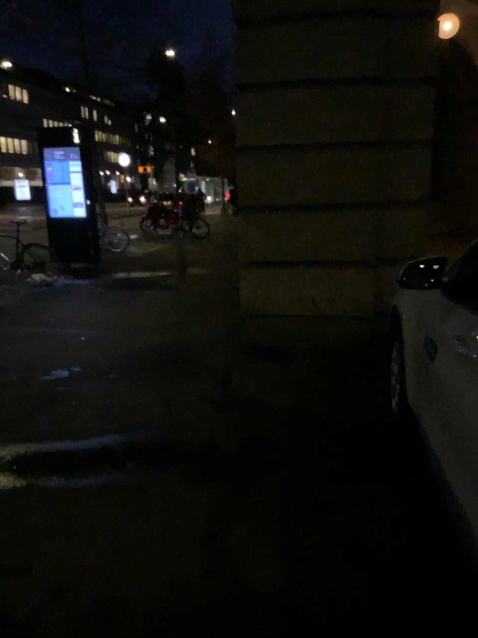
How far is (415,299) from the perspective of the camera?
8.19 ft

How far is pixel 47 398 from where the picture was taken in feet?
12.2

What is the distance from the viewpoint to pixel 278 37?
14.5 ft

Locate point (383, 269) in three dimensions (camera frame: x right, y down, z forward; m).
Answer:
(1.32, -0.39, 4.84)

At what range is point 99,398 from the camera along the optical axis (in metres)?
3.76

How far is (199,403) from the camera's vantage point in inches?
146

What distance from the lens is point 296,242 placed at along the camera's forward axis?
4855 mm

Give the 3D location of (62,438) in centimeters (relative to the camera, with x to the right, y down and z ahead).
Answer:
(-104, 75, 316)

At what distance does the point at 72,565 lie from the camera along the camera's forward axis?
2094 millimetres

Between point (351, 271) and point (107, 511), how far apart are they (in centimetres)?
318

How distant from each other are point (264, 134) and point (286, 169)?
1.16 feet

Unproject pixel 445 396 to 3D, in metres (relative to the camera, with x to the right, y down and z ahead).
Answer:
(0.78, 0.32, 2.00)

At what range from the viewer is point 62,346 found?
4.88 meters

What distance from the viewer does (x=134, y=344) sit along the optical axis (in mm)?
4984
